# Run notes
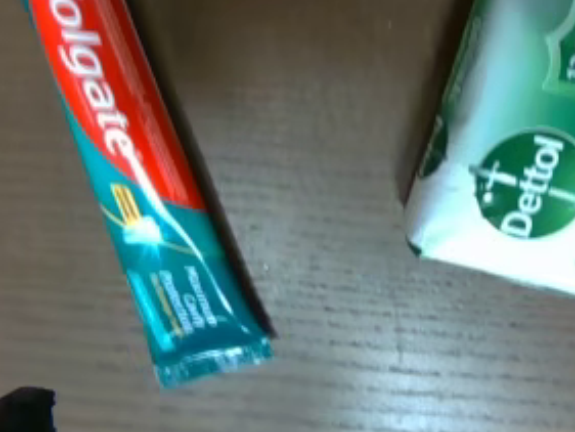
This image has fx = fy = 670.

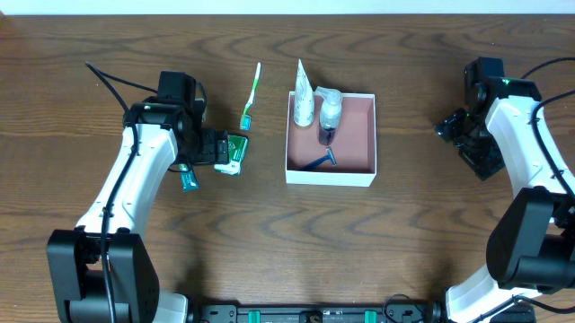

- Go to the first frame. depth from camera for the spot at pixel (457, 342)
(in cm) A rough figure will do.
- around 19 cm
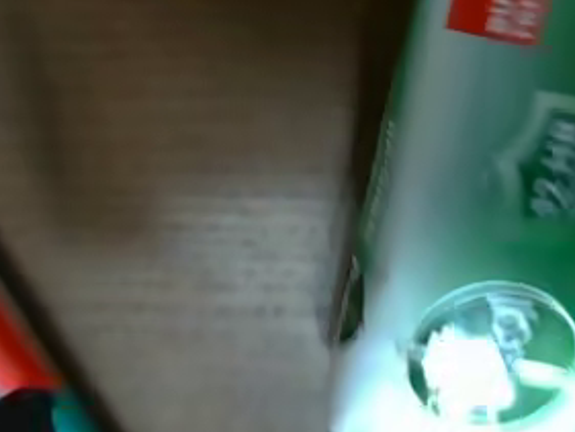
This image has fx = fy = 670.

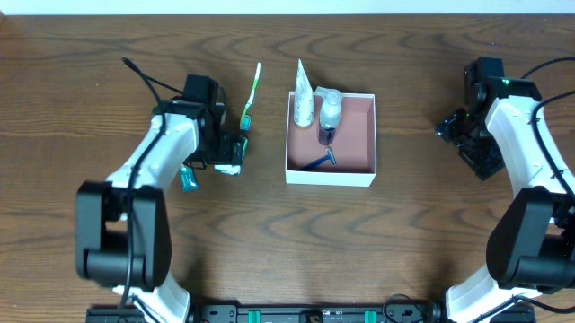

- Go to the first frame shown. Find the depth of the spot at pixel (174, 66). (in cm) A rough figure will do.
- around 18 cm
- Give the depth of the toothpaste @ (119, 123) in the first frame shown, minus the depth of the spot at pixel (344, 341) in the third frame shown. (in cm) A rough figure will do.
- 5 cm
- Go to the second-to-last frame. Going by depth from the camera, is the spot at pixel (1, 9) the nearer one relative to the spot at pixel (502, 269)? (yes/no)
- no
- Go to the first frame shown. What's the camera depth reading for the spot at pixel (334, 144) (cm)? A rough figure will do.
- around 18 cm
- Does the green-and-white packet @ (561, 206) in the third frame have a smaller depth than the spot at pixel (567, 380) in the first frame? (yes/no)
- yes
